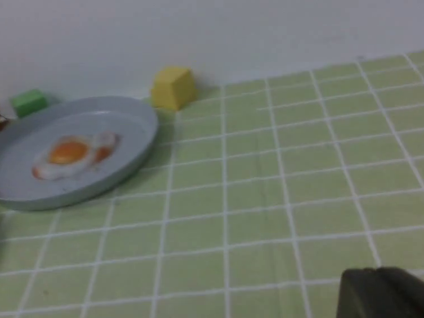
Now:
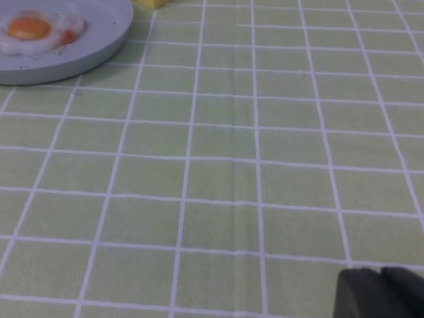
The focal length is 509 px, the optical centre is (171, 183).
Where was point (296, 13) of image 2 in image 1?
[311, 88]
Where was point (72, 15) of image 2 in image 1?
[104, 132]
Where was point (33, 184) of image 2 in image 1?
[84, 299]
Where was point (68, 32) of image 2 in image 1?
[102, 149]
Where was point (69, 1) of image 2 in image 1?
[99, 120]
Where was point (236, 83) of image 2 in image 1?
[262, 165]
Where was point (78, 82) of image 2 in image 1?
[116, 193]
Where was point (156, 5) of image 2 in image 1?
[178, 107]
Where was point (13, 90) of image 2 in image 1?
[59, 212]
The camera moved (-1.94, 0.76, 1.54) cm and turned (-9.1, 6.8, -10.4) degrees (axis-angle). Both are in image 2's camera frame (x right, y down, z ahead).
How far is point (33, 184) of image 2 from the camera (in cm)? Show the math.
Same point in image 1: (84, 299)
Lens distortion: small
With the camera's turn undone = (84, 299) rotated by (9.1, -6.8, 10.4) degrees = (10, 196)
Disparity in x = 10 - 33 = -23 px
Pixels from centre = 10 - 171 = -161 px
Depth = (focal length * move right - pixels from centre * move ahead) / disparity = (509 * (-1.94) - (-161) * 1.54) / (-23) = (-987.46 - (-247.94)) / (-23) = -739.52 / (-23) = 32.2 cm
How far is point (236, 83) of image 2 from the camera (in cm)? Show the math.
Same point in image 1: (262, 165)
Lens distortion: small
With the camera's turn undone = (262, 165) rotated by (9.1, -6.8, 10.4) degrees = (211, 96)
Disparity in x = 211 - 236 = -25 px
Pixels from centre = 211 - 171 = 40 px
Depth = (focal length * move right - pixels from centre * move ahead) / disparity = (509 * (-1.94) - 40 * 1.54) / (-25) = (-987.46 - 61.6) / (-25) = -1049.06 / (-25) = 42.0 cm
